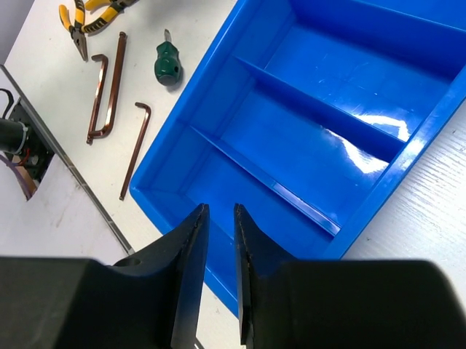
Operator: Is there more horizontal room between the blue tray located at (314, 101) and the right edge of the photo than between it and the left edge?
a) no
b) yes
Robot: a
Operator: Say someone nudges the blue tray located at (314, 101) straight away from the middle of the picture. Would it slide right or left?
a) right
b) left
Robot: a
